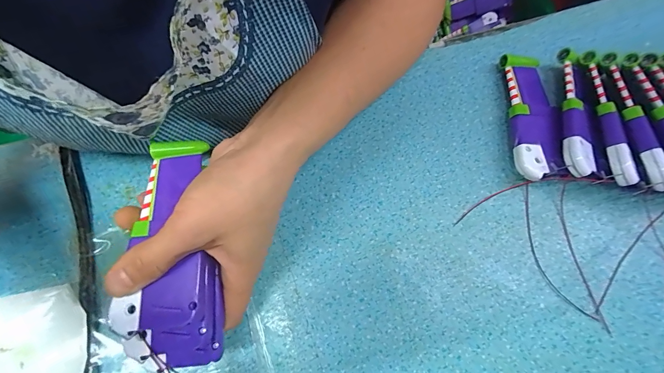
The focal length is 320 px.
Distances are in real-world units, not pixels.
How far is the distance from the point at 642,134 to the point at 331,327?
27.5cm

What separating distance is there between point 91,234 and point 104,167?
6.0 centimetres

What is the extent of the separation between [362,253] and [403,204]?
2.12 inches

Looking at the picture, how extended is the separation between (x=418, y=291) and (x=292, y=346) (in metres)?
0.102

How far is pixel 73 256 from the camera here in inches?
10.31

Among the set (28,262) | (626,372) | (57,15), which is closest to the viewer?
(57,15)

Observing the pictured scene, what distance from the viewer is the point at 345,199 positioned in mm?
272

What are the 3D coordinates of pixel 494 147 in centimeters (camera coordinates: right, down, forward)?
(14.3, -3.4, 28.4)

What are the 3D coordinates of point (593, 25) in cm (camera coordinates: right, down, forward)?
(26.7, -16.4, 32.8)

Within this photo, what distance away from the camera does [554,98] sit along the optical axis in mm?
282

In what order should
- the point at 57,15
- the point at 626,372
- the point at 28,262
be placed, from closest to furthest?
the point at 57,15
the point at 626,372
the point at 28,262

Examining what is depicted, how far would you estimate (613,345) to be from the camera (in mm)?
231

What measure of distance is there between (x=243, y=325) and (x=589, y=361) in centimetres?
25.0

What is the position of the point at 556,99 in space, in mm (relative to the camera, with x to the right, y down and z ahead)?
(196, -76, 280)

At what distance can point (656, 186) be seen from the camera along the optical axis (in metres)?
0.232

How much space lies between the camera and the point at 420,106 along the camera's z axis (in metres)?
0.298

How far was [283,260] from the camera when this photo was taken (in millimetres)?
257

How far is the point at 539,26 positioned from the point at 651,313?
27.6 centimetres

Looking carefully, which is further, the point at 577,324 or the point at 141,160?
the point at 141,160

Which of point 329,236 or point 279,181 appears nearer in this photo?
point 279,181

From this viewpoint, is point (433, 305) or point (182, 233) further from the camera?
point (433, 305)

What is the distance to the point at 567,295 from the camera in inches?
9.52

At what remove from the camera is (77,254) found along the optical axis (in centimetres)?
26.1
